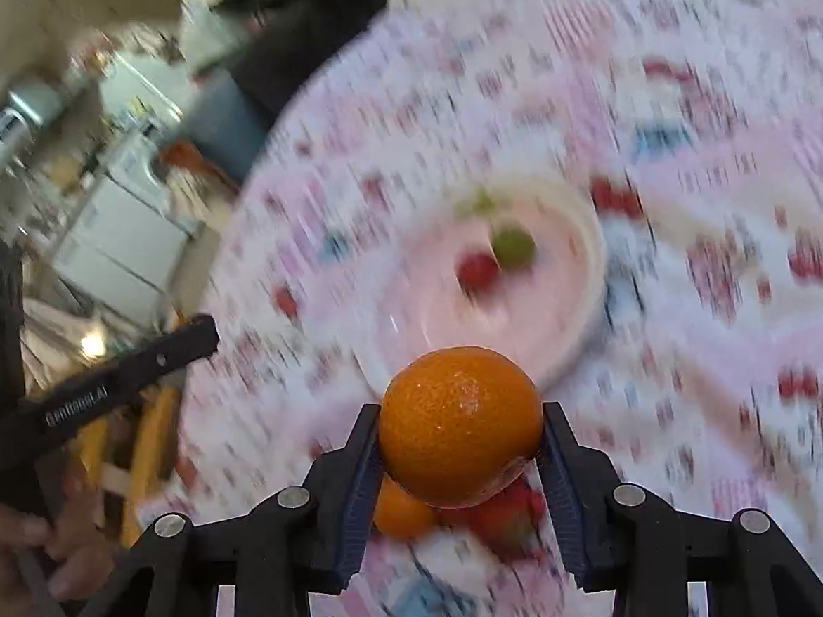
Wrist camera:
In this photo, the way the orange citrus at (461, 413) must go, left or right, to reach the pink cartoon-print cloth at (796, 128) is right.
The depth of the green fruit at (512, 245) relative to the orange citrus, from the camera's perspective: farther.
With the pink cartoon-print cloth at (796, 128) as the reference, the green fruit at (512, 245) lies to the left in the picture.
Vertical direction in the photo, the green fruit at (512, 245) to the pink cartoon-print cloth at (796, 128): up.
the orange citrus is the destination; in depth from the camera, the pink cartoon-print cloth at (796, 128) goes closer
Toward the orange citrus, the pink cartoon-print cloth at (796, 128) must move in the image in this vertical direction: down.
